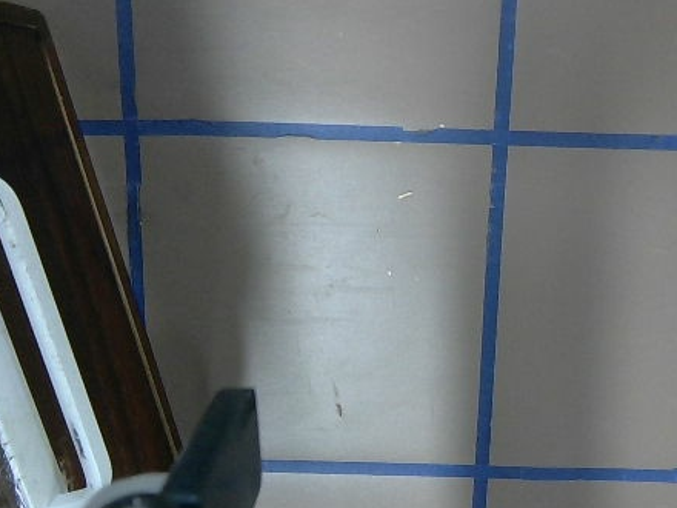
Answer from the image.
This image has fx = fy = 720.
<question>From the camera's perspective on the wrist, up or down to point at the handle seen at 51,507?</question>
<answer>down</answer>
<question>left or right of the gripper, the handle?</question>
<answer>left</answer>
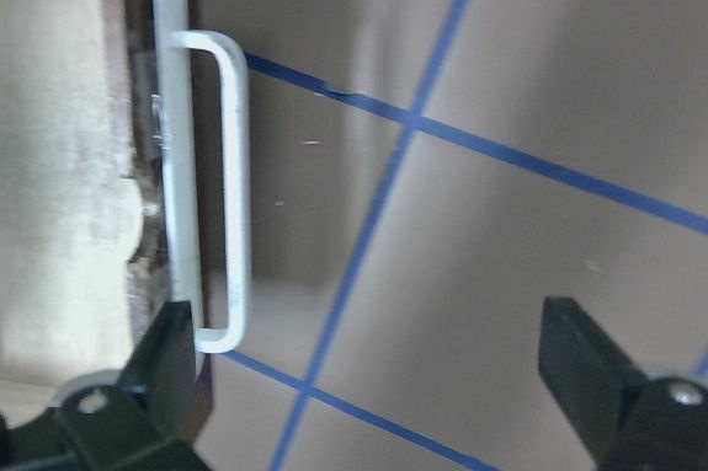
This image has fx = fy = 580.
<question>From the camera's perspective on the wrist, up or down to point at the handle seen at 172,39?</question>
<answer>up</answer>
<question>left or right of the gripper, the handle seen at 172,39?</question>
<answer>left</answer>
